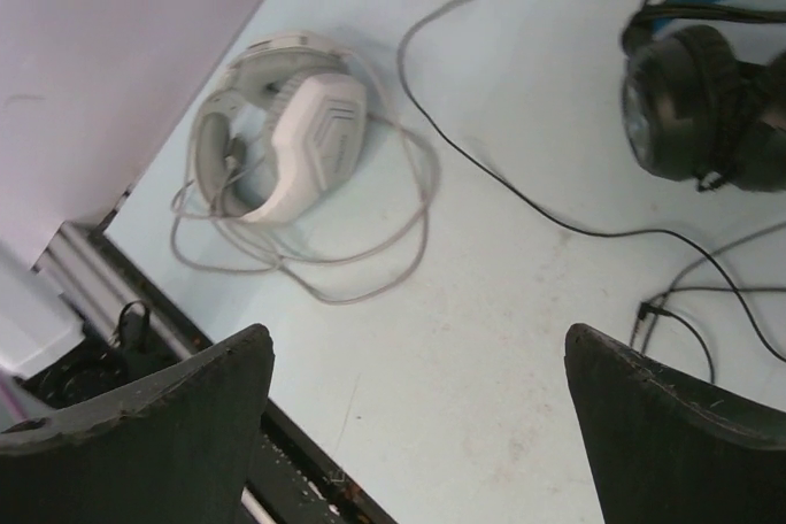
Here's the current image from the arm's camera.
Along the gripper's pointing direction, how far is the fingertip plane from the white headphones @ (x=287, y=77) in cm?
36.0 centimeters.

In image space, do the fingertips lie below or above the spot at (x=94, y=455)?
Above.

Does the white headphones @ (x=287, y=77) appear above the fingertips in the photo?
Yes.

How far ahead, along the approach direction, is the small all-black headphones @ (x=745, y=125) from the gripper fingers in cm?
18.1 centimeters.

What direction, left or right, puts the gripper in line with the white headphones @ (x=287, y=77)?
Left.

